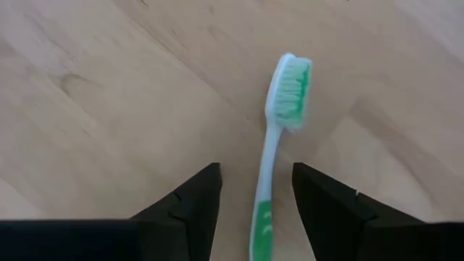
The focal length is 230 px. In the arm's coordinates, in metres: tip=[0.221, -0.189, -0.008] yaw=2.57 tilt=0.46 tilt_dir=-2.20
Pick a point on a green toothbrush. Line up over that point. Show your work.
Green toothbrush: pixel (270, 148)
Going straight down, the gripper lands at: (255, 171)
Error right in the image ≈ 0.007 m
Error up in the image ≈ 0.010 m
Image right, in the arm's axes = (cos(yaw), sin(yaw)) = (cos(2.57), sin(2.57)) = (-0.841, 0.541)
Image up, in the arm's axes = (-sin(yaw), cos(yaw)) = (-0.541, -0.841)
Move = error right × image right + error up × image up = 0.007 × (-0.841, 0.541) + 0.010 × (-0.541, -0.841) = (-0.011, -0.005) m
New position = tip + move = (0.221, -0.189) + (-0.011, -0.005) = (0.210, -0.194) m
Distance to move = √((-0.011)² + (-0.005)²) = 0.012 m
Lined up to begin with (within 0.02 m)? 0.012 < 0.02, so yes
